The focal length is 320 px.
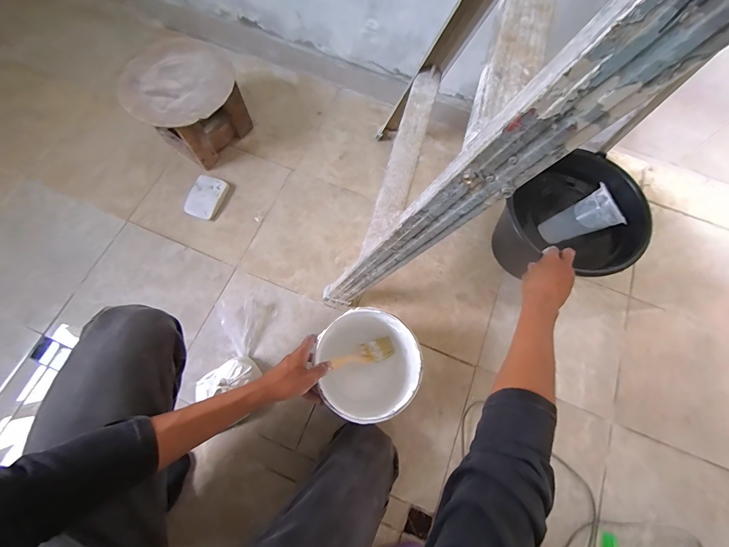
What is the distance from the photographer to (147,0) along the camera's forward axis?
94.7 centimetres

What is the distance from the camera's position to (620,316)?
748 millimetres

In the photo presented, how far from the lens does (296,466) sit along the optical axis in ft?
2.046

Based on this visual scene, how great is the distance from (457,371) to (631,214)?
0.464 m

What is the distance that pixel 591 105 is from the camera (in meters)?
0.196

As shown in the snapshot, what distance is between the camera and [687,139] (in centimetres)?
99.4

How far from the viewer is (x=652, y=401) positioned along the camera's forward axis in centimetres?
67.0

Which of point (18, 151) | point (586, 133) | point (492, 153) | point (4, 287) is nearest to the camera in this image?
point (586, 133)

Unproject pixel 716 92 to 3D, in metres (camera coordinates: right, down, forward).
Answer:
(1.230, -0.633, 1.124)

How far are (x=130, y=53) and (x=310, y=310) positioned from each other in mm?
1093

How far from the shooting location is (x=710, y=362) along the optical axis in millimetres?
706

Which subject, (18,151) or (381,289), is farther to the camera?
(18,151)

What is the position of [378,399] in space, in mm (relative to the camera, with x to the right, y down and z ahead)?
(31, 267, 684)

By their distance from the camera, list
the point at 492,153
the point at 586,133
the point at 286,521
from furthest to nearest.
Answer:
the point at 286,521, the point at 492,153, the point at 586,133

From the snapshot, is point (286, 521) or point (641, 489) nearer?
point (286, 521)

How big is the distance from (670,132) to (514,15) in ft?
3.701

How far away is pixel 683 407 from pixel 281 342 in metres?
0.852

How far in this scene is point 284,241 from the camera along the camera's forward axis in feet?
2.550

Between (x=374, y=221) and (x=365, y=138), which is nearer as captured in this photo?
(x=374, y=221)

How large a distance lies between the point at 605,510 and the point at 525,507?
52.9 centimetres

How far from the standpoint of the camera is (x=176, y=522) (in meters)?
0.590

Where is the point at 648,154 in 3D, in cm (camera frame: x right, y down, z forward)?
(82.3, -34.5, 93.4)

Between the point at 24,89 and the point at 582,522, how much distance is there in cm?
172.5
